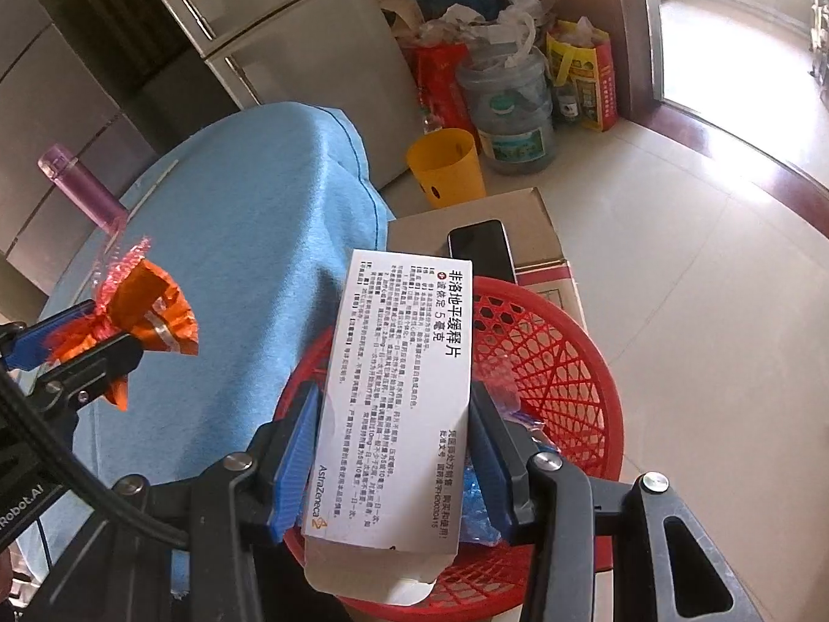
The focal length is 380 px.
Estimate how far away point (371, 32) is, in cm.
90.2
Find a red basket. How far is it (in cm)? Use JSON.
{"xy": [563, 379], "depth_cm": 24.0}
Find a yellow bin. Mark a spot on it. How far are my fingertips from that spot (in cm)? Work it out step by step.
Where the fingertips would meet: at (390, 393), depth ≈ 12.9 cm
Yellow bin: at (454, 144), depth ≈ 96.3 cm
Forward = object depth - fingertip depth = 96.3 - 12.9 = 83.4 cm
Right of the fingertips ≈ 18.1 cm
Down from the fingertips ≈ -43.2 cm
Distance = √(forward² + right² + down²) = √(83.4² + 18.1² + (-43.2)²) = 95.7 cm
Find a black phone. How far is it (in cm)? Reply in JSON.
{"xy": [481, 244], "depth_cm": 43.2}
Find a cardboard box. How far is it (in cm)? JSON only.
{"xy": [542, 266], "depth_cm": 39.3}
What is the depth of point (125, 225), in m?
0.568
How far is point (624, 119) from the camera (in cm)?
102.0
